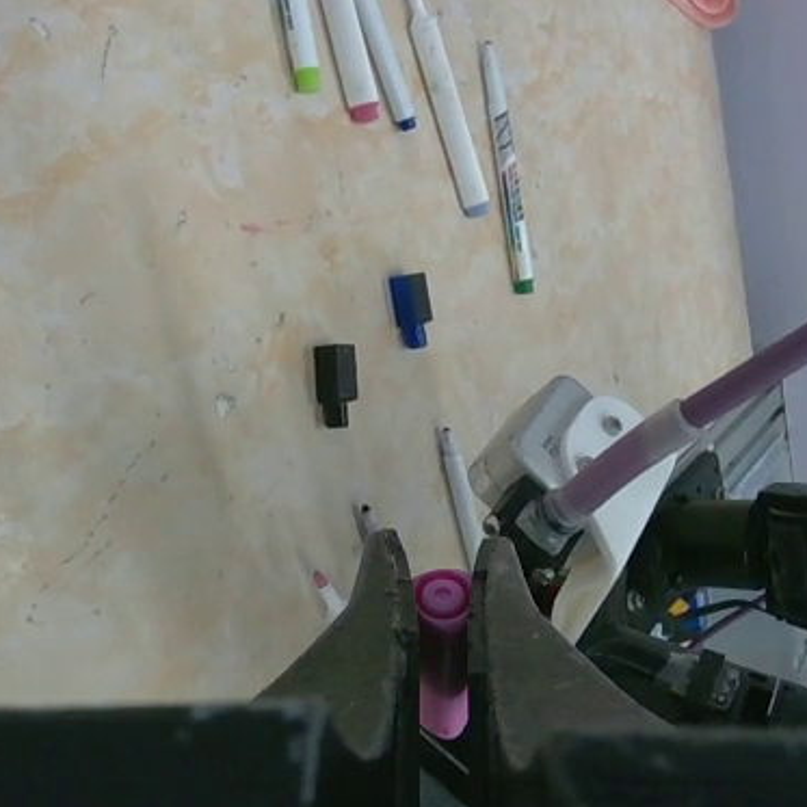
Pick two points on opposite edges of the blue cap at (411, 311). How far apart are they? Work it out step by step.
Real span ≈ 3.3 cm
Endpoints: (405, 275), (419, 349)
Span in pixels = √((419 − 405)² + (349 − 275)²) = 75 px
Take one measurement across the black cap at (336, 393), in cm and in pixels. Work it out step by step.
Real span ≈ 3.4 cm
Endpoints: (333, 344), (339, 428)
Span in pixels = √((339 − 333)² + (428 − 344)²) = 84 px
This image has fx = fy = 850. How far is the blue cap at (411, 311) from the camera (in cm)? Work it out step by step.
Distance from the camera = focal length × real span / span in pixels = 850 × 3.3 / 75 = 37.4 cm
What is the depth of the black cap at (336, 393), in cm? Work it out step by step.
Distance from the camera = focal length × real span / span in pixels = 850 × 3.4 / 84 = 34.4 cm
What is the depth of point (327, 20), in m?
0.343
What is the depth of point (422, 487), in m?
0.396
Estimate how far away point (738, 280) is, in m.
0.756
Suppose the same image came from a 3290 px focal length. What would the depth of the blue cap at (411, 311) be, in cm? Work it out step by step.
Distance from the camera = focal length × real span / span in pixels = 3290 × 3.3 / 75 = 144.8 cm
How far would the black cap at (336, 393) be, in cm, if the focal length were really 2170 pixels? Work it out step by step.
Distance from the camera = focal length × real span / span in pixels = 2170 × 3.4 / 84 = 87.8 cm
